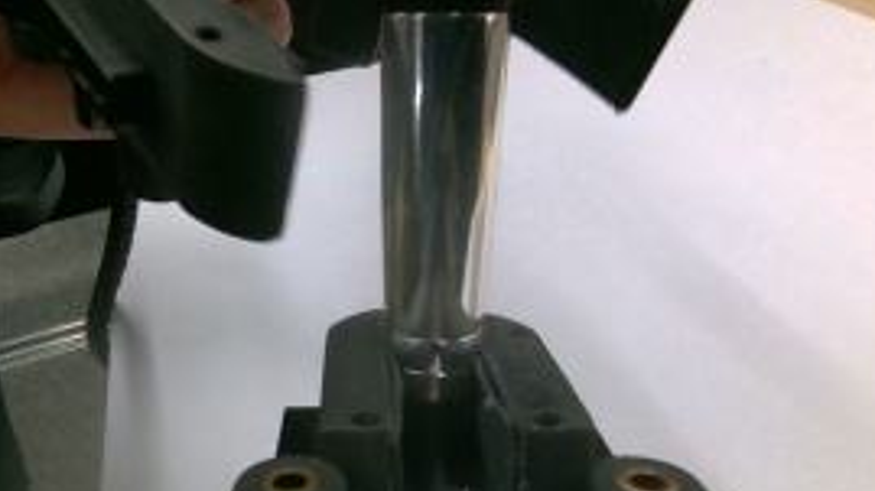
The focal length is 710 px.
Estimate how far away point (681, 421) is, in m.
0.25
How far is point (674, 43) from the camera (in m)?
0.47
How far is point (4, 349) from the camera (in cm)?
136.9
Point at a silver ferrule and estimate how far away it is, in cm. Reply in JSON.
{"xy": [444, 50], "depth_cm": 7.5}
